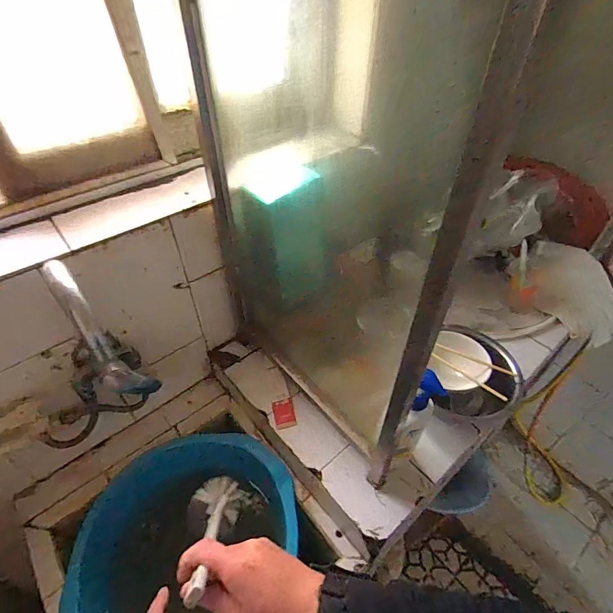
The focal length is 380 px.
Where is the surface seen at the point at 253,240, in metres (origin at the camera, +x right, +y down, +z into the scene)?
(-0.096, -0.121, 0.690)

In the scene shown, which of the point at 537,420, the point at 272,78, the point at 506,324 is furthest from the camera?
the point at 537,420

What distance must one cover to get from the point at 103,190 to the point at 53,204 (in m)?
0.079

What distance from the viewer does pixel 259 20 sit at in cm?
79.5

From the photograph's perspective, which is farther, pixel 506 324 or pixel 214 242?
pixel 506 324

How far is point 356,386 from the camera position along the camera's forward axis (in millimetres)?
840

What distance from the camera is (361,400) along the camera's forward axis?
84.2 cm

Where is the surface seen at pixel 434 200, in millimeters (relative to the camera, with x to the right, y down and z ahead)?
(325, -268, 962)

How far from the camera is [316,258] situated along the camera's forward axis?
2.559 feet

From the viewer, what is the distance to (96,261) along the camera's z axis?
1.913 feet

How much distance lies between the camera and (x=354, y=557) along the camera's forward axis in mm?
680

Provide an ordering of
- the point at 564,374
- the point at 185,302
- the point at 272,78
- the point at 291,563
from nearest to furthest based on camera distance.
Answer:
the point at 291,563 → the point at 185,302 → the point at 272,78 → the point at 564,374

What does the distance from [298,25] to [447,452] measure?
91.6 cm

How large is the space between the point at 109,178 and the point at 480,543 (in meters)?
1.620

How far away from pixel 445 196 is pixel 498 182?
11.9cm

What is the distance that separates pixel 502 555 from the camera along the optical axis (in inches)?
53.15

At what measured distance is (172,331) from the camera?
30.27 inches

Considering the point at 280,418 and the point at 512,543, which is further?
the point at 512,543

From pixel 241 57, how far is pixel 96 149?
0.444m

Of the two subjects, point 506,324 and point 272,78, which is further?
point 506,324

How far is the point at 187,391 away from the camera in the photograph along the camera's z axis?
2.987 ft

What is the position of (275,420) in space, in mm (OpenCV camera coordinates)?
(-62, 229, 760)

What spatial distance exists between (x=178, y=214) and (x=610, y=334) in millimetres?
1098
